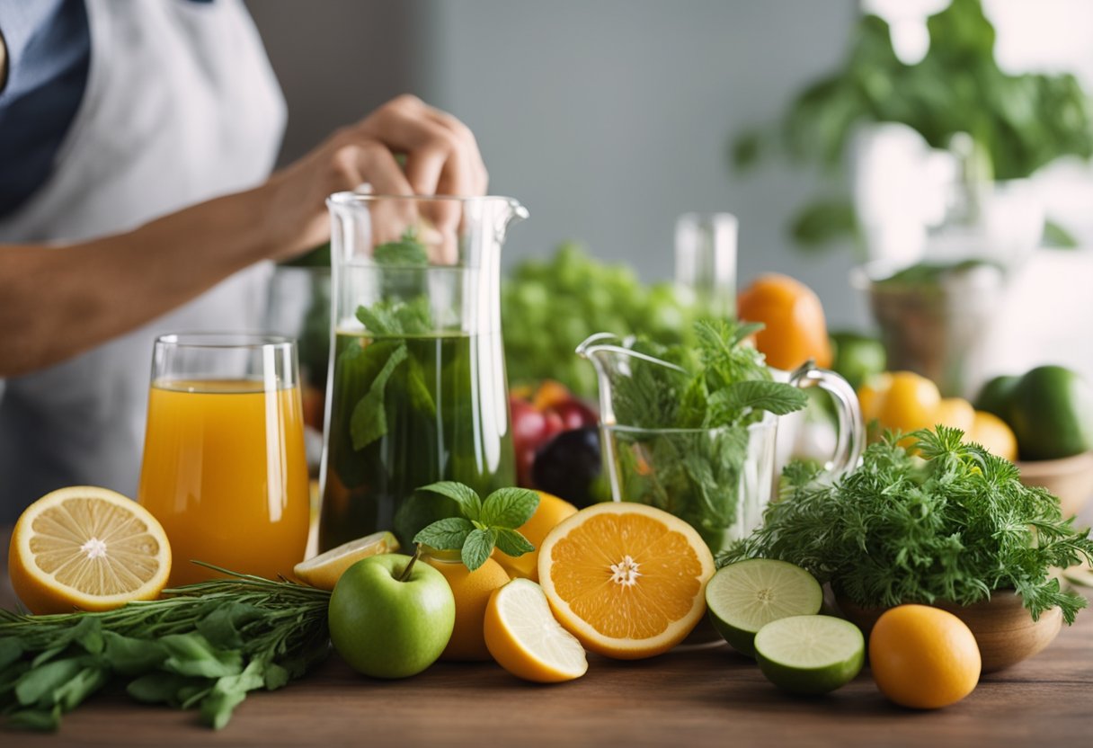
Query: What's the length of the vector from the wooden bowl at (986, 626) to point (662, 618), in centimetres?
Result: I get 15.0 centimetres.
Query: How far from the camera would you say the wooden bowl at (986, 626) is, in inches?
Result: About 30.3 inches from the camera.
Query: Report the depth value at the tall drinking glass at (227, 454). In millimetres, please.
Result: 844 millimetres or so.
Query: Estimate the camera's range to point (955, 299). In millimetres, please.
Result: 1261 millimetres.
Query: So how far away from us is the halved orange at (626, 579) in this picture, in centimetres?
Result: 80.6 centimetres.
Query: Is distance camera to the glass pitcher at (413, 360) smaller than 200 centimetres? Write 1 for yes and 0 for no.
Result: 1
